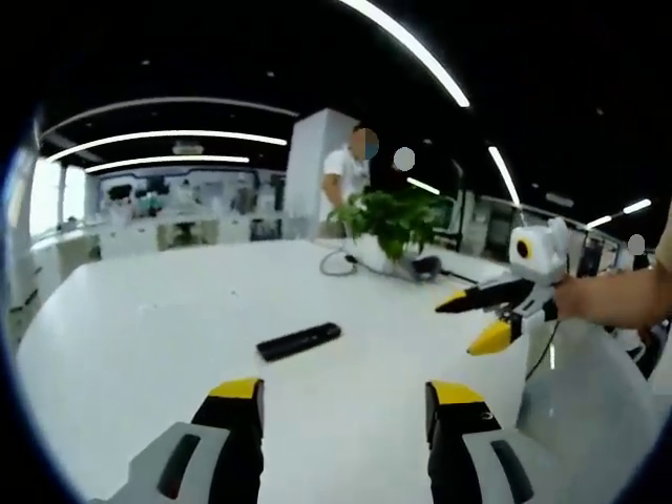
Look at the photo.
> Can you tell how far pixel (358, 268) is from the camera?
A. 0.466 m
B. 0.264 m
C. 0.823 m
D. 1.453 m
C.
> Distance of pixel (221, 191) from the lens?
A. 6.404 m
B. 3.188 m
B.
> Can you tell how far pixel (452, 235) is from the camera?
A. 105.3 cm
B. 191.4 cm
B.
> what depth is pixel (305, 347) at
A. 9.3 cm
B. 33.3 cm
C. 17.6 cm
B.
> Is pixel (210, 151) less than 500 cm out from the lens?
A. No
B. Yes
B.
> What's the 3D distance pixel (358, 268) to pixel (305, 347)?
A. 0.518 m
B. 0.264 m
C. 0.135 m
A.
